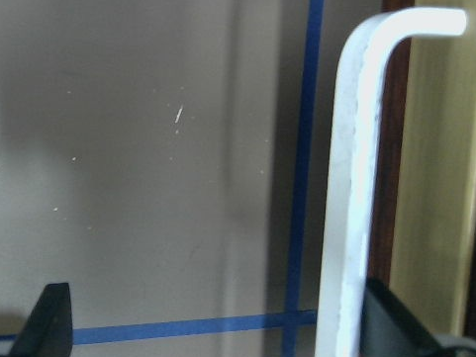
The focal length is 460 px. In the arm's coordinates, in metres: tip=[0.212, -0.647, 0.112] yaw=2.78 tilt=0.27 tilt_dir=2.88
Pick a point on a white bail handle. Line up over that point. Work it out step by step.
White bail handle: at (352, 185)
Going straight down, the gripper lands at: (143, 208)
Offset right in the image: about 0.040 m
Offset up in the image: about 0.040 m
Image right, in the arm's axes = (cos(yaw), sin(yaw)) = (cos(2.78), sin(2.78)) = (-0.935, 0.354)
Image up, in the arm's axes = (-sin(yaw), cos(yaw)) = (-0.354, -0.935)
Move = offset right * image right + offset up * image up = 0.040 * (-0.935, 0.354) + 0.040 * (-0.354, -0.935) = (-0.052, -0.023) m
New position = tip + move = (0.212, -0.647) + (-0.052, -0.023) = (0.160, -0.670) m
Length of the move = sqrt((-0.052)^2 + (-0.023)^2) = 0.057 m
Lined up before the move (within 0.02 m)? 0.057 >= 0.02, so no
